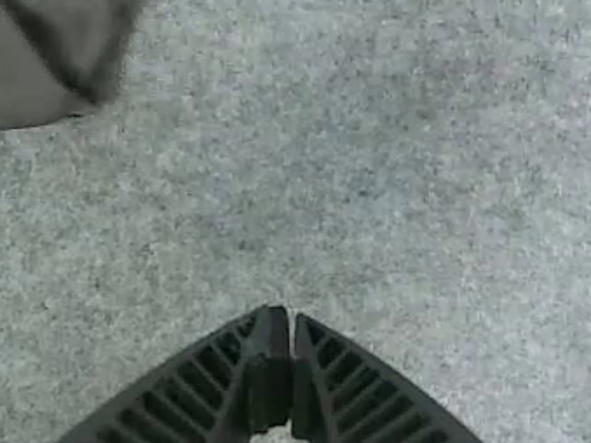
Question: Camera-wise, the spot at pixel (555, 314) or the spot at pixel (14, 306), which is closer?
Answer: The spot at pixel (14, 306)

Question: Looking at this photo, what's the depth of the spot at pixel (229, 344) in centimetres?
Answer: Approximately 13.0 cm

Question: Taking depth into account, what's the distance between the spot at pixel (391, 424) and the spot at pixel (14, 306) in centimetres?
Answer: Approximately 21.8 cm

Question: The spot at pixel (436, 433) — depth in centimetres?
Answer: Approximately 10.2 cm

